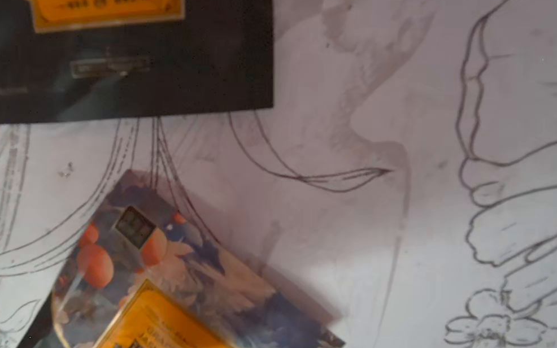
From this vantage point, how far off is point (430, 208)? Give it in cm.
The camera is separated from point (430, 208) by 11.9 cm.
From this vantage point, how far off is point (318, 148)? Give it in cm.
The camera is separated from point (318, 148) by 10.8 cm.
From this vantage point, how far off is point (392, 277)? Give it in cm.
The camera is separated from point (392, 277) by 12.3 cm.
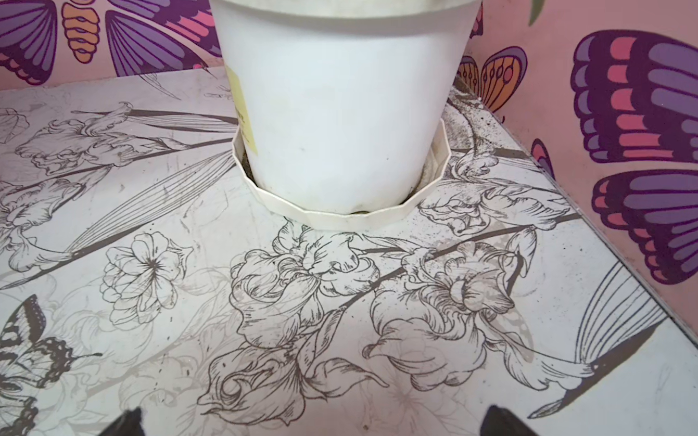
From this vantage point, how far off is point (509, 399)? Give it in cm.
The camera is separated from point (509, 399) by 17.9 cm.
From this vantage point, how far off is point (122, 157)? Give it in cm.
The camera is separated from point (122, 157) by 27.2 cm.
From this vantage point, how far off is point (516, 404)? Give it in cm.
The camera is separated from point (516, 404) by 17.8 cm.
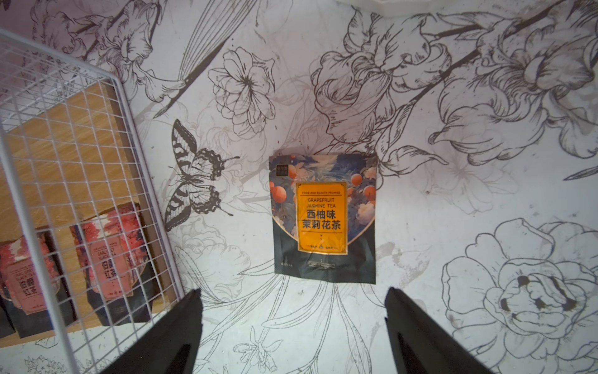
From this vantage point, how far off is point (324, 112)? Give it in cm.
The camera is separated from point (324, 112) by 15.6 cm.
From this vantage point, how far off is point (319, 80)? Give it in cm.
The camera is separated from point (319, 80) by 15.5 cm.
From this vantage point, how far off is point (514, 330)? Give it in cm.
The camera is separated from point (514, 330) by 14.3 cm.
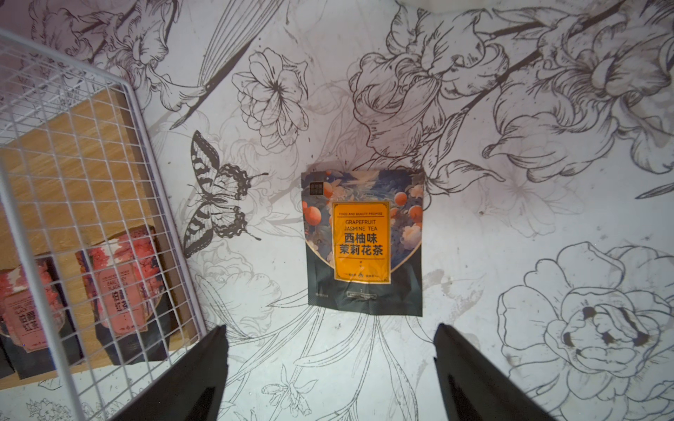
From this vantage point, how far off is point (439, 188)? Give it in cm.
The camera is separated from point (439, 188) by 15.0 cm.
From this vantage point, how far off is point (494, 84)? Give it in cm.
The camera is separated from point (494, 84) by 13.9 cm.
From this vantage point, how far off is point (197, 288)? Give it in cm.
The camera is separated from point (197, 288) by 18.9 cm.
